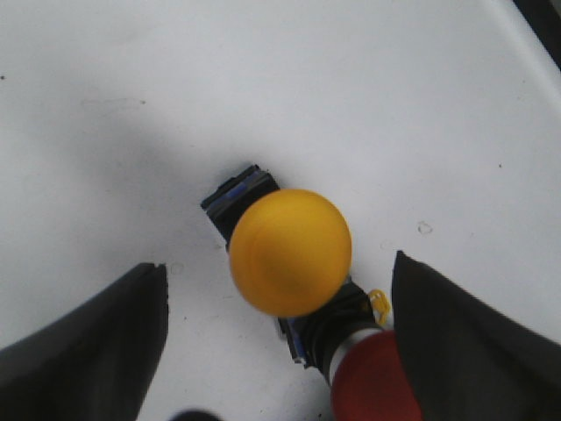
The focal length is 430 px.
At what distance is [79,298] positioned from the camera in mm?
185

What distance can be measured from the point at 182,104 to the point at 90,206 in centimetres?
5.8

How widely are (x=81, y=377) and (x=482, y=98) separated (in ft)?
0.742

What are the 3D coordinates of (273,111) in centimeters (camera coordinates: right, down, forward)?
(-0.4, -3.7, 20.0)

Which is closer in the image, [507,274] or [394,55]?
[394,55]

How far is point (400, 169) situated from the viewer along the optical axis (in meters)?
0.222

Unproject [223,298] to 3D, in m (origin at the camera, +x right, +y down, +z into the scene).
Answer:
(-0.027, 0.051, 0.202)

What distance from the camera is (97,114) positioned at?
7.07 inches

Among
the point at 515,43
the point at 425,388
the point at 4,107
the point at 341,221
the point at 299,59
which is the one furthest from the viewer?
the point at 515,43

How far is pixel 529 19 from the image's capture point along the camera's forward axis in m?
0.234

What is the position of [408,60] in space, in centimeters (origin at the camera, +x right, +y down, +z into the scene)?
(6.3, -6.6, 21.7)

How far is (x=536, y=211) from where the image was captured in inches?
9.81

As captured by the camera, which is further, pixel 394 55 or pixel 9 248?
pixel 394 55

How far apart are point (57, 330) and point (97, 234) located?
11.2 cm

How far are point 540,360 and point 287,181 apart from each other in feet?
0.475

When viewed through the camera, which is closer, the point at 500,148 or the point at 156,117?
the point at 156,117

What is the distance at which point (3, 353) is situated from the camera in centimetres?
7.1

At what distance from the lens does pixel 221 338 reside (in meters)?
0.204

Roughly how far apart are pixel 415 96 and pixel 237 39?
0.309ft

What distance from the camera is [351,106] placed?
0.211 m

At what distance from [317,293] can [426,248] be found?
120 millimetres

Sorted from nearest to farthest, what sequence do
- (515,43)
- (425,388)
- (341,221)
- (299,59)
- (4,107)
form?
1. (425,388)
2. (341,221)
3. (4,107)
4. (299,59)
5. (515,43)

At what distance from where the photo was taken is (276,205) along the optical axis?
0.420 feet
